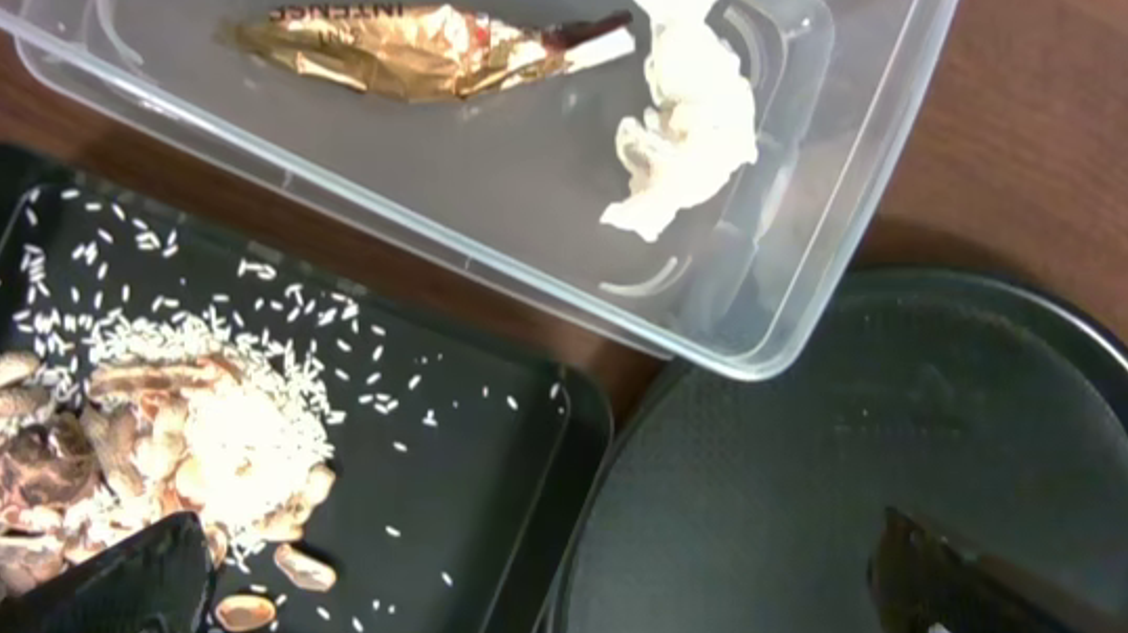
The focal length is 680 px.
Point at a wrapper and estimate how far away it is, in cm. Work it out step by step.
Position in the image: (401, 49)
Endpoints: (252, 53), (627, 53)
Span in pixels = 627 − 252 = 375 px
Real span ≈ 15.8 cm
Distance = focal length × real span / span in pixels = 680 × 15.8 / 375 = 28.7 cm
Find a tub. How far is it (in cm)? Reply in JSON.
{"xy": [839, 242], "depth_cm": 22.7}
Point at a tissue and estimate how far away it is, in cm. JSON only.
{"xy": [682, 103], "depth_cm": 27.4}
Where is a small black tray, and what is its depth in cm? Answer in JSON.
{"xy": [506, 409], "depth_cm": 31.3}
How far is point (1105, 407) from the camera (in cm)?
36.0
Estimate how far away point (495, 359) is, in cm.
31.2
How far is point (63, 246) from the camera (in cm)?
28.1
